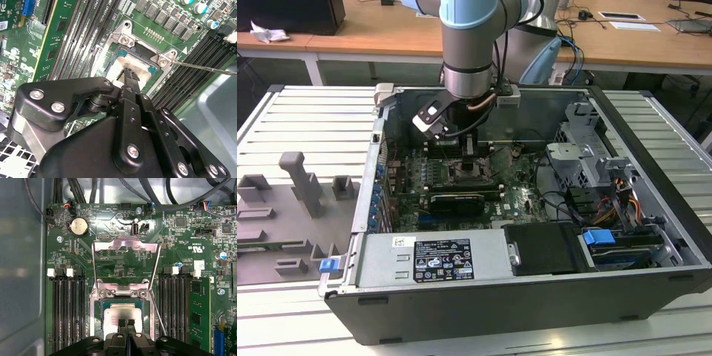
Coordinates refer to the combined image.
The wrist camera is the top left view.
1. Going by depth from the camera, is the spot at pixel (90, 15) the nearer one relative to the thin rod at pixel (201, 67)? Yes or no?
No.
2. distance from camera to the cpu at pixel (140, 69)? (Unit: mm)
157 mm.
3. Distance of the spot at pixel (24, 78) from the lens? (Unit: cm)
17.8 cm.
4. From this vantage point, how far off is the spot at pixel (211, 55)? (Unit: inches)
6.0 in.
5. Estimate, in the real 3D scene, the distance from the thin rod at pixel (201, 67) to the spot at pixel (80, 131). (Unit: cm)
10.2 cm.
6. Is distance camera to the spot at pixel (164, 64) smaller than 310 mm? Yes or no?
Yes.
